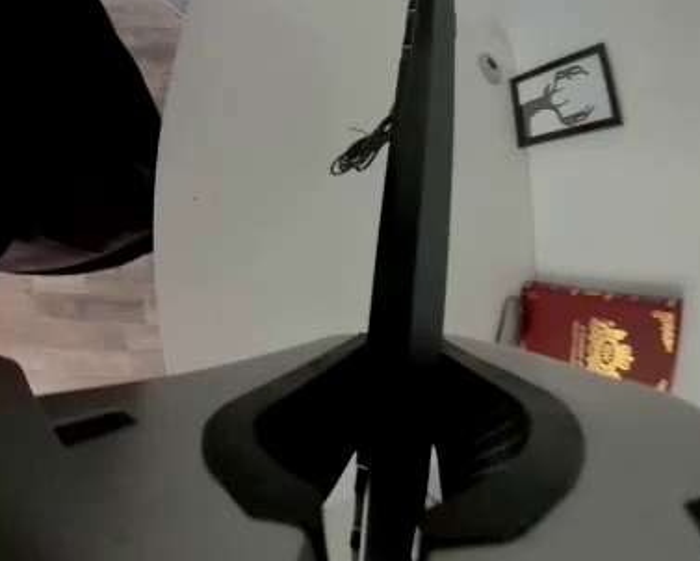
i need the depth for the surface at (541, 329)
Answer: 44.2 centimeters.
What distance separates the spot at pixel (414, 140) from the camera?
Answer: 8.4 centimeters.
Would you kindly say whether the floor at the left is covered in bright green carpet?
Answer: No, the floor has a wood-like plank look.
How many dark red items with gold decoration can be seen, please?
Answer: One
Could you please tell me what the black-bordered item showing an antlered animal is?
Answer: A framed picture
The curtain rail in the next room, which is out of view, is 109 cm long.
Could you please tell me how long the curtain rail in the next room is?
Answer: The curtain rail in the next room is 109 cm long.
